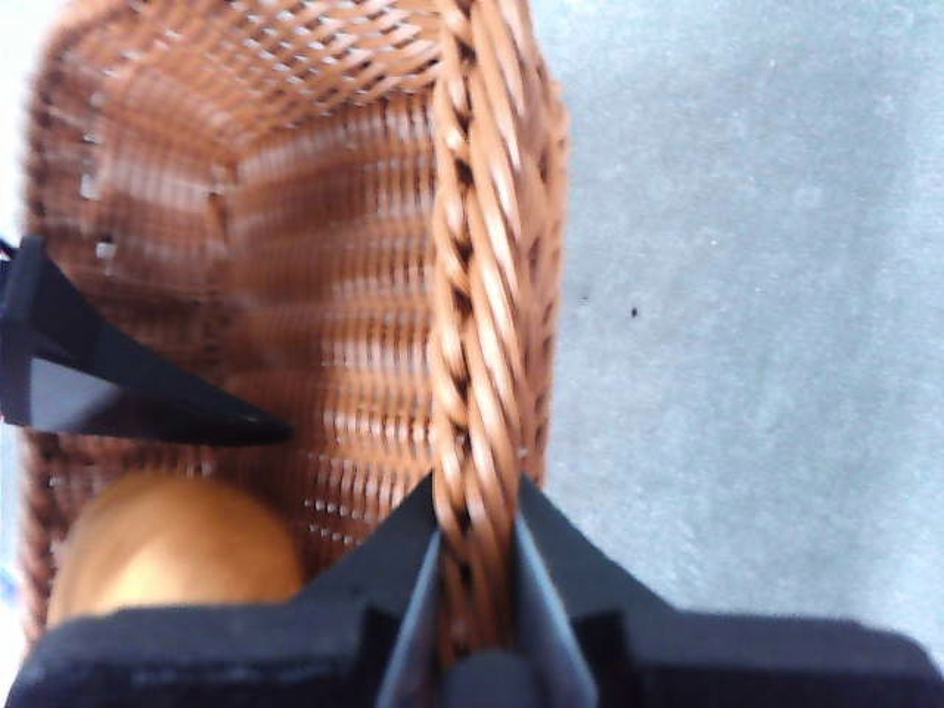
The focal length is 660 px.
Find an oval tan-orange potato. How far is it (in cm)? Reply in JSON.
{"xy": [158, 539], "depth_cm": 18.2}
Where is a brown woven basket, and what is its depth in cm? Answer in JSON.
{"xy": [303, 192], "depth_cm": 22.9}
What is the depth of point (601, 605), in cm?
8.0
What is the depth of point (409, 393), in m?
0.177
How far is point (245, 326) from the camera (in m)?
0.240
